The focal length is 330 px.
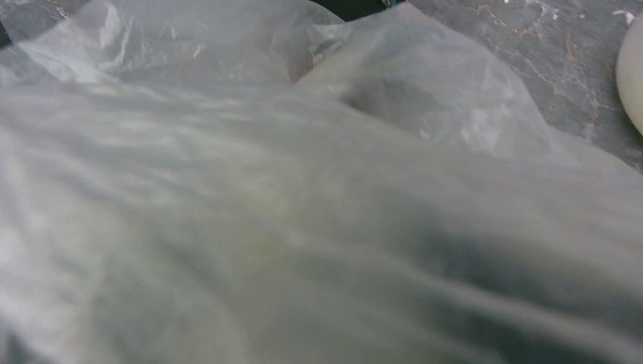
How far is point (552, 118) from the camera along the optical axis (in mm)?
189

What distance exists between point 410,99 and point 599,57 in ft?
0.400

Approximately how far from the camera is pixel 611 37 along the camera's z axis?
0.199 meters

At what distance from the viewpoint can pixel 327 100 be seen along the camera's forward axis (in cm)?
18.8

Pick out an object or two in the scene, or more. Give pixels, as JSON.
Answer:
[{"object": "film", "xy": [304, 190]}]

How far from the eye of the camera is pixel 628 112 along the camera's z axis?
0.175 m

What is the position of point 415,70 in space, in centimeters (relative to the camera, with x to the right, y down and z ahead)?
(5.5, -6.5, 18.7)

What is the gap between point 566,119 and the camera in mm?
189

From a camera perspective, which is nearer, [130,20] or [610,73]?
[610,73]

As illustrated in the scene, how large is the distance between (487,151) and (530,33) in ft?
0.298

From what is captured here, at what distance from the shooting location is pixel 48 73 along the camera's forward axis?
21.8 cm

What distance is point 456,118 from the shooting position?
0.183m

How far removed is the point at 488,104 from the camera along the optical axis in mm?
186

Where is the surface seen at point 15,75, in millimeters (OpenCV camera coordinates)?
(-203, -72, 217)

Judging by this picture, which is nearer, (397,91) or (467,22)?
(397,91)

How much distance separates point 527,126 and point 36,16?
0.353 meters

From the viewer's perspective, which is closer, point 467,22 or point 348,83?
point 348,83

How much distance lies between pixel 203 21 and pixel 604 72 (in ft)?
0.827
